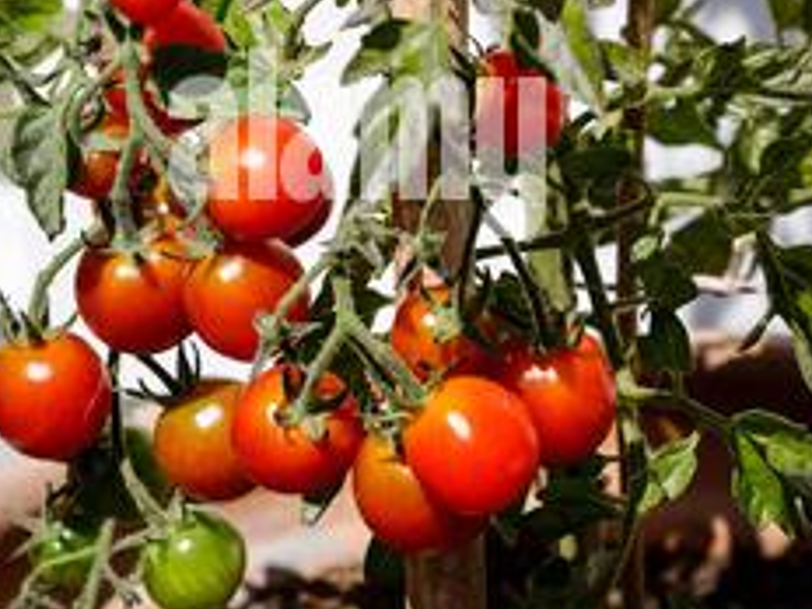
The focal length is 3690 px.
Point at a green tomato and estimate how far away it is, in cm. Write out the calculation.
Location: (194, 565)
Opposite edges: (162, 607), (229, 523)
Apparent span = √((229 − 162)² + (607 − 523)²) = 107 px
Real span ≈ 2.7 cm
Depth = focal length × real span / apparent span = 3690 × 2.7 / 107 = 93.1 cm
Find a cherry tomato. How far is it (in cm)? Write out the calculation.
Location: (474, 446)
Opposite edges: (449, 379), (495, 509)
Apparent span = √((495 − 449)² + (509 − 379)²) = 138 px
Real span ≈ 3.0 cm
Depth = focal length × real span / apparent span = 3690 × 3.0 / 138 = 80.2 cm
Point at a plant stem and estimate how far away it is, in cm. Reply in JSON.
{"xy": [638, 152], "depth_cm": 95.2}
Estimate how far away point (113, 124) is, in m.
0.864
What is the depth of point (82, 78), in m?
0.841
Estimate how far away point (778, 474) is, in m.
0.891
